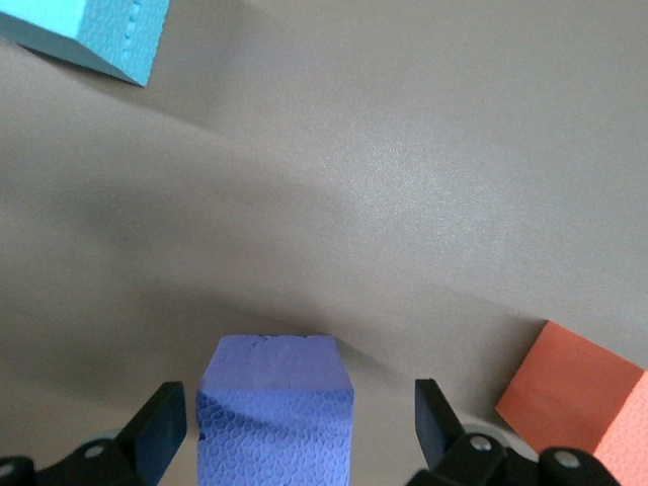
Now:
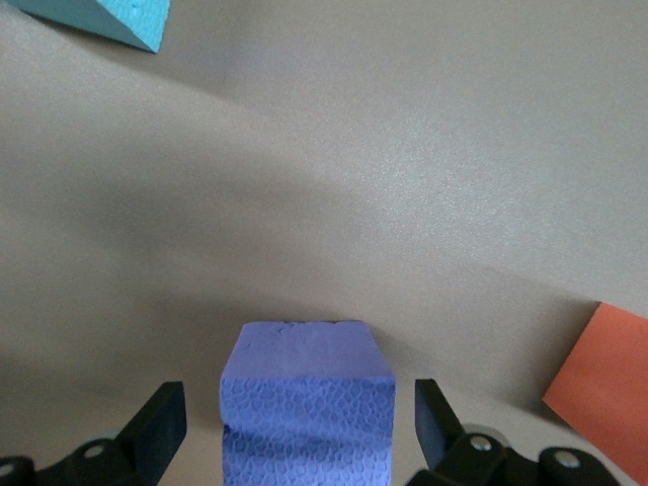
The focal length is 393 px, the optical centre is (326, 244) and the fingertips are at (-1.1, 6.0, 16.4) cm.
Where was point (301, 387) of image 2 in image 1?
[270, 398]
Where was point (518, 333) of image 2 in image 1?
[474, 348]
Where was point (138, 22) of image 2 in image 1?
[128, 63]
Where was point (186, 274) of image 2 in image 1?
[174, 271]
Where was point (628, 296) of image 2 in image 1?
[571, 315]
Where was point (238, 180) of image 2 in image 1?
[223, 184]
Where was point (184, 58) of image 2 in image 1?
[170, 91]
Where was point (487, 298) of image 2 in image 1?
[446, 315]
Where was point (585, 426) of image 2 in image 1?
[530, 433]
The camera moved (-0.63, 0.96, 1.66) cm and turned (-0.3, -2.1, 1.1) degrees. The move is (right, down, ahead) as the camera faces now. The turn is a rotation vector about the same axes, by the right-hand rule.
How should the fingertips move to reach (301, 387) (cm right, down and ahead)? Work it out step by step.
Same point in image 1: (270, 398)
Lens distortion: small
Without the rotation = (270, 398) rotated by (0.3, 2.1, -1.1) degrees = (288, 396)
Disparity in x = 288 - 301 = -13 px
Pixels from centre = 288 - 326 = -38 px
Depth = (focal length · move right - pixels from centre · move ahead) / disparity = (393 · (-0.63) - (-38) · 1.66) / (-13) = (-247.59 - (-63.08)) / (-13) = -184.51 / (-13) = 14.2 cm
Right of the camera = (x - centre x) · depth / focal length = (301 - 326) · 14.2 / 393 = -0.9 cm
Down from the camera = (y - centre y) · depth / focal length = (387 - 244) · 14.2 / 393 = 5.2 cm
From the fingertips = (right, down, depth) - fingertips = (-0.9, 5.2, 14.2) - (-1.1, 6.0, 16.4) = (0.2, -0.8, -2.2) cm
Between the fingers? maybe
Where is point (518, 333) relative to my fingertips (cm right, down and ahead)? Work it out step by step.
Same point in image 1: (474, 348)
Lens distortion: small
Without the rotation = (474, 348) rotated by (0.3, 2.1, -1.1) degrees = (492, 344)
Disparity in x = 492 - 518 = -26 px
Pixels from centre = 492 - 326 = 166 px
Depth = (focal length · move right - pixels from centre · move ahead) / disparity = (393 · (-0.63) - 166 · 1.66) / (-26) = (-247.59 - 275.56) / (-26) = -523.15 / (-26) = 20.1 cm
Right of the camera = (x - centre x) · depth / focal length = (518 - 326) · 20.1 / 393 = 9.8 cm
Down from the camera = (y - centre y) · depth / focal length = (333 - 244) · 20.1 / 393 = 4.6 cm
From the fingertips = (right, down, depth) - fingertips = (9.8, 4.6, 20.1) - (-1.1, 6.0, 16.4) = (10.9, -1.4, 3.7) cm
Between the fingers? no
